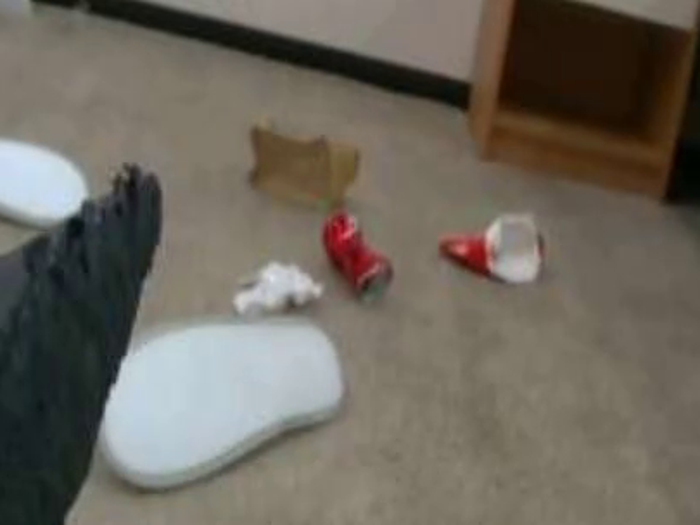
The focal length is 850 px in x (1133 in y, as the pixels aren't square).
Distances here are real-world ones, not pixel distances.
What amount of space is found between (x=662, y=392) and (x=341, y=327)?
434 mm

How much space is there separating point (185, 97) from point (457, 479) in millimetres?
1011

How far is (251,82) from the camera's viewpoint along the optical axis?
185.7 centimetres

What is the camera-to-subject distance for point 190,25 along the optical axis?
6.693 ft

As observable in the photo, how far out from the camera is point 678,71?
1703 millimetres

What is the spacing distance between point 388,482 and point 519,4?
1.174 metres

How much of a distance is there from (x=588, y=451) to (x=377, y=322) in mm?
301

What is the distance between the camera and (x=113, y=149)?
140.1 cm

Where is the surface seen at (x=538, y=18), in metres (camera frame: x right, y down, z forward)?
(0.421, -0.407, 1.812)

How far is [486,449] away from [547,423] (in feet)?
0.339

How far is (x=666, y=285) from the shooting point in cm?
138.5

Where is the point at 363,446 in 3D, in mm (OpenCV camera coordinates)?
(18, 143, 890)

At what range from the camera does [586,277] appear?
1352 millimetres

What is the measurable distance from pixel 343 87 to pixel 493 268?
77.9cm

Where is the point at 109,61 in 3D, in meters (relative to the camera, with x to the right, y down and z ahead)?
(-0.486, -0.312, 1.771)

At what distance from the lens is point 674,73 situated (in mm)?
1709

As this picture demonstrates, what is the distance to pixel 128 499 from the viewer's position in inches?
30.18

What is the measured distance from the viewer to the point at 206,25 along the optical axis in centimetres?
203.9
